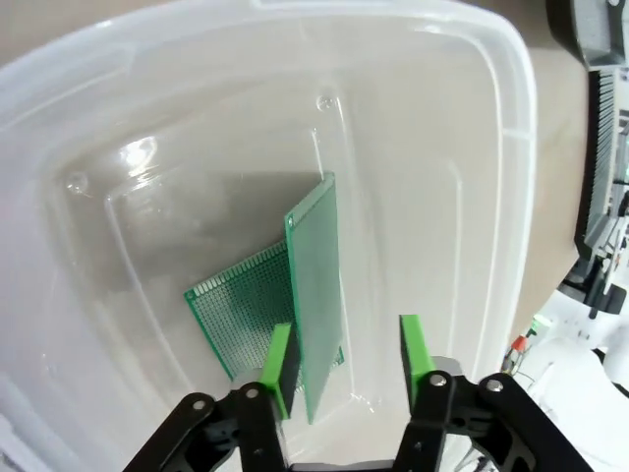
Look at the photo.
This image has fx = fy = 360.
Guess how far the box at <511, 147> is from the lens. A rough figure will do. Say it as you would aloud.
Fourteen centimetres.
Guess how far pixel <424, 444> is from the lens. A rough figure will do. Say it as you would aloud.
Seven centimetres.
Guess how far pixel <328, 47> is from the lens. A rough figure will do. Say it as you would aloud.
Eighteen centimetres.
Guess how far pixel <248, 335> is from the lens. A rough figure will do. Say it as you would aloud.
Twenty-one centimetres.
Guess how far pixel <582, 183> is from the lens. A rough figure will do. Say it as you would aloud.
Fifty-four centimetres.
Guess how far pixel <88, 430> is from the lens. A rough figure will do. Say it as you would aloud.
Sixteen centimetres.
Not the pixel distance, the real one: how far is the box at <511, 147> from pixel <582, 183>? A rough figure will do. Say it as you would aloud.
Fifty-eight centimetres.
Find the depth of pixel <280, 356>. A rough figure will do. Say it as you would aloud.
Twelve centimetres.
